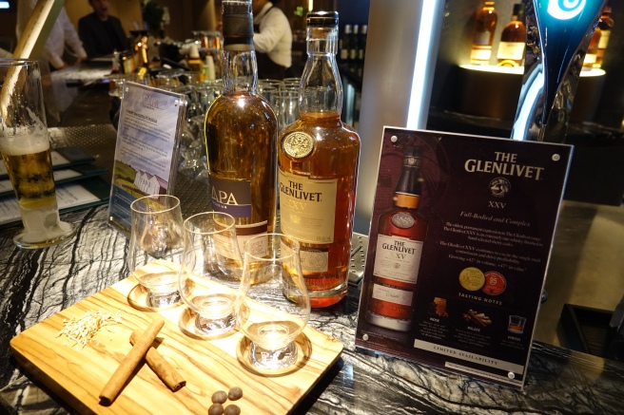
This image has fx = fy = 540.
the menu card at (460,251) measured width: 148 millimetres.
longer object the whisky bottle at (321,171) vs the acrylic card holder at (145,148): The whisky bottle.
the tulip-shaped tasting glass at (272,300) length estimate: 123 millimetres.
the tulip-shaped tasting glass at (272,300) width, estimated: 66 millimetres.
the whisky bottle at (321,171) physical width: 75 millimetres.
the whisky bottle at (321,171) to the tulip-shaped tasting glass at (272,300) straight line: 133 millimetres.
